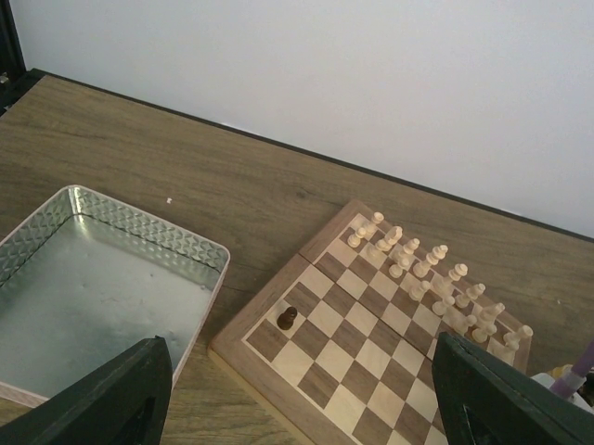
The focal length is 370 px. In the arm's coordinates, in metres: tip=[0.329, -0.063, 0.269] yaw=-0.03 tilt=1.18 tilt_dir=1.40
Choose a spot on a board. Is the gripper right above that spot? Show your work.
Board: pixel (343, 377)
Spot straight below the gripper: below the picture
Error right in the picture: about 0.121 m
Error up in the picture: about 0.083 m
Picture right, in the arm's axes = (cos(yaw), sin(yaw)) = (cos(-0.03), sin(-0.03)) = (1.000, -0.030)
Picture up, in the arm's axes = (-sin(yaw), cos(yaw)) = (0.030, 1.000)
Move = error right * picture right + error up * picture up = 0.121 * (1.000, -0.030) + 0.083 * (0.030, 1.000) = (0.123, 0.079) m
New position = tip + move = (0.329, -0.063) + (0.123, 0.079) = (0.452, 0.016) m
Length of the move = sqrt(0.123^2 + 0.079^2) = 0.146 m
Lined up (within 0.02 m)? 0.146 >= 0.02, so no
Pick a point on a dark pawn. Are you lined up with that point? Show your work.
Dark pawn: pixel (285, 320)
Spot straight below the gripper: below the picture
Error right in the picture: about 0.058 m
Error up in the picture: about 0.125 m
Picture right, in the arm's axes = (cos(yaw), sin(yaw)) = (cos(-0.03), sin(-0.03)) = (1.000, -0.030)
Picture up, in the arm's axes = (-sin(yaw), cos(yaw)) = (0.030, 1.000)
Move = error right * picture right + error up * picture up = 0.058 * (1.000, -0.030) + 0.125 * (0.030, 1.000) = (0.062, 0.123) m
New position = tip + move = (0.329, -0.063) + (0.062, 0.123) = (0.391, 0.060) m
Length of the move = sqrt(0.062^2 + 0.123^2) = 0.138 m
Lined up (within 0.02 m)? 0.138 >= 0.02, so no
